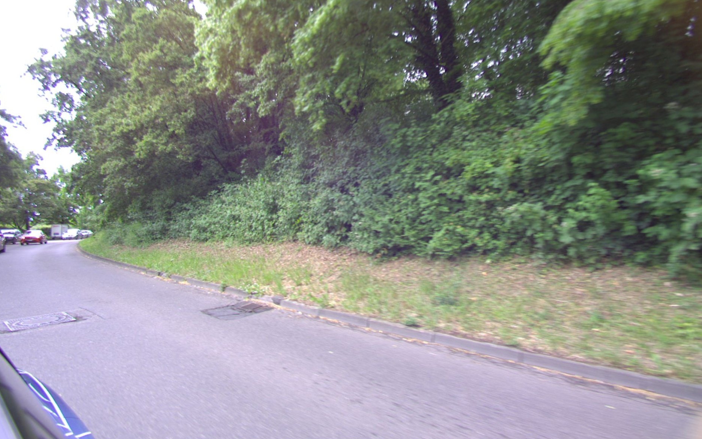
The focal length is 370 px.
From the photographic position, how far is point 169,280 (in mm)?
10036

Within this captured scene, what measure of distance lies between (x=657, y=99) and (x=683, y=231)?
5.73 ft

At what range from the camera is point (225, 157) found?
1798 cm

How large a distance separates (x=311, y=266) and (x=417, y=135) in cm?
351

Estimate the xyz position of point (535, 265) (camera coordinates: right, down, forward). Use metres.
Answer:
(2.78, 0.68, 5.67)

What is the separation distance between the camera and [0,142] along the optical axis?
32847 mm

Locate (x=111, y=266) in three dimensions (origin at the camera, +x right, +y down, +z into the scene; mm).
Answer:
(-9431, 1796, 14617)

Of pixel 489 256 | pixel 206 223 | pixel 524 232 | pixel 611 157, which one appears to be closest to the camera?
pixel 611 157

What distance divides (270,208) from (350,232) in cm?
350

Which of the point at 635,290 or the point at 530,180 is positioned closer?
the point at 635,290

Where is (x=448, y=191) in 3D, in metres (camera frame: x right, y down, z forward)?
(1.72, -0.48, 6.60)

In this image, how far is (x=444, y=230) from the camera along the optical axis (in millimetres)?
6481

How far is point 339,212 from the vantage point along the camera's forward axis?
9097 mm

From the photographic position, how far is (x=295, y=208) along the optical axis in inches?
410

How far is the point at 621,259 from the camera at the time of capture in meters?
5.06

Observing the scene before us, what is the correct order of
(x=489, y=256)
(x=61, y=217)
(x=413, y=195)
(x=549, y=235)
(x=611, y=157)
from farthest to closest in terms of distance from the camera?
(x=61, y=217), (x=413, y=195), (x=489, y=256), (x=549, y=235), (x=611, y=157)

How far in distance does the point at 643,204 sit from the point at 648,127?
3.04 ft

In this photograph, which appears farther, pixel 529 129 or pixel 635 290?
pixel 529 129

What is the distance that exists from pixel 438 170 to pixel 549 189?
1.86 metres

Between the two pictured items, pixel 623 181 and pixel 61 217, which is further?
pixel 61 217

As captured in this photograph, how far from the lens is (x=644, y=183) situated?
4479 millimetres

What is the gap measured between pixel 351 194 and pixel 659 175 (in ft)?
19.5

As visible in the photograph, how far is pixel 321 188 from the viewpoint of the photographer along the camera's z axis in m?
10.2
